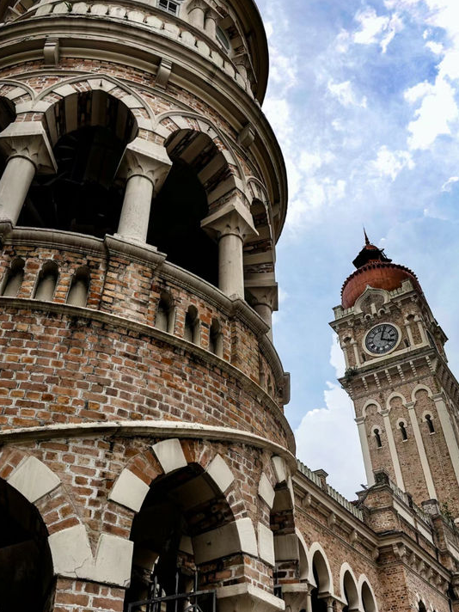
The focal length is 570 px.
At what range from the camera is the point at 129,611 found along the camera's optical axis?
4.90 m

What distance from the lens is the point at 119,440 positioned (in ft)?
16.8

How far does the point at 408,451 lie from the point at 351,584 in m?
24.7

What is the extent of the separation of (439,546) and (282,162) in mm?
20216

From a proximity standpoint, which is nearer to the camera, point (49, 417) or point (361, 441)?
point (49, 417)

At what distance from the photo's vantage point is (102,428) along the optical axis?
197 inches

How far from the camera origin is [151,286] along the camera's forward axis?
6.45 m

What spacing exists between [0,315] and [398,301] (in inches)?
1729

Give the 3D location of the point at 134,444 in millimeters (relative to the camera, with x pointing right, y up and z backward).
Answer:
(-855, -1249, -5172)

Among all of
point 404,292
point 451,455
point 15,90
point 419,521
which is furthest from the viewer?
point 404,292

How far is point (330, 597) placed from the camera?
50.7 ft

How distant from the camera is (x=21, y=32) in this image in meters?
8.97

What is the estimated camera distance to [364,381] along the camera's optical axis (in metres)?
45.0

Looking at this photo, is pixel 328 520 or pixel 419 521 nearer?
pixel 328 520

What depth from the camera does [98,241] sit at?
6.41 meters

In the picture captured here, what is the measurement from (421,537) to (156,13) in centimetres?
2089

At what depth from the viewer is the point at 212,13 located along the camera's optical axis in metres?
12.3

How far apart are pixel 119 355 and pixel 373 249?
194 feet

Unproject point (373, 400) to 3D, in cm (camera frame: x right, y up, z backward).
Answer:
(1094, -715, -4408)

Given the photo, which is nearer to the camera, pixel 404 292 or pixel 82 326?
pixel 82 326

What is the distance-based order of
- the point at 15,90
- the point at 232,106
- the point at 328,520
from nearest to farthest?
1. the point at 15,90
2. the point at 232,106
3. the point at 328,520

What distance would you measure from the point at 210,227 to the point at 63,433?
4540mm

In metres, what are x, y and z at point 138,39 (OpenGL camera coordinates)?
(-1.44, 4.24, -9.05)
